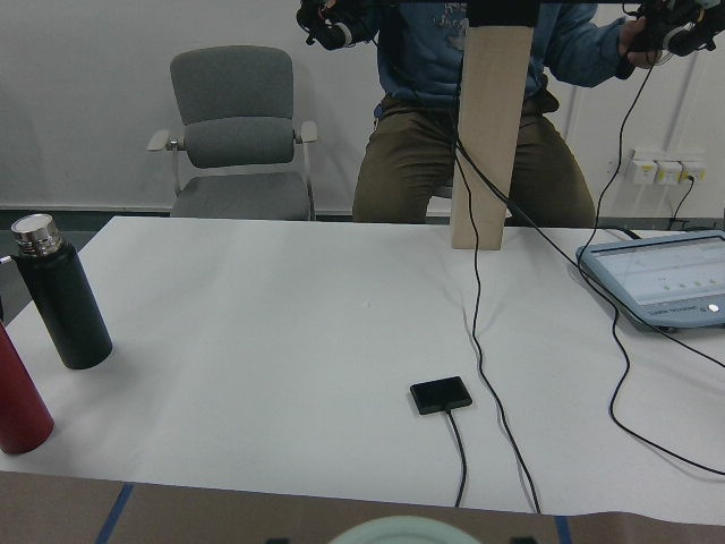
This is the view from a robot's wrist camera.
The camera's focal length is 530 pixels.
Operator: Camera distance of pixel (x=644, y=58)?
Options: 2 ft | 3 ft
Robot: 3 ft
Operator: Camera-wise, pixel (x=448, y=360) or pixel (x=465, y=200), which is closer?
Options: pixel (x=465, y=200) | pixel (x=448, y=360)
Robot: pixel (x=448, y=360)
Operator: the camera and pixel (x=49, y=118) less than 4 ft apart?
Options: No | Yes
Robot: No
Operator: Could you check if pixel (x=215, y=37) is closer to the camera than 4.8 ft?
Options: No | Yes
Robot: No
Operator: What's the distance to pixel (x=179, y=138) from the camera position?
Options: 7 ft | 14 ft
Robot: 7 ft
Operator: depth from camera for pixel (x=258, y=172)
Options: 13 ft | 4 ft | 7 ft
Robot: 7 ft
